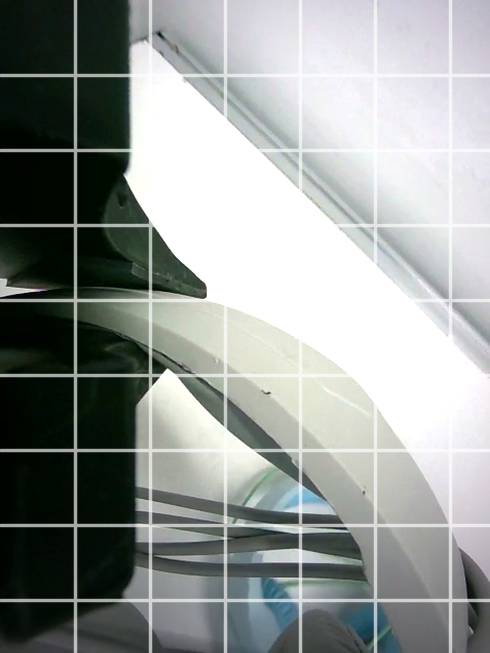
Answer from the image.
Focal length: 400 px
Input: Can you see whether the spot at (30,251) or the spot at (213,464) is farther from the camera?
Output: spot at (213,464)
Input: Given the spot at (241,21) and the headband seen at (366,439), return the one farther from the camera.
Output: spot at (241,21)
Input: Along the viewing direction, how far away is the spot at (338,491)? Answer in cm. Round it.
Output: 7
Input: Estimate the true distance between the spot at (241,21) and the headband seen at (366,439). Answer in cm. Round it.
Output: 64
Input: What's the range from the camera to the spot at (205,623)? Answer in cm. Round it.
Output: 36
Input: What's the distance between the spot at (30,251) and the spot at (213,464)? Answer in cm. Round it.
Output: 38
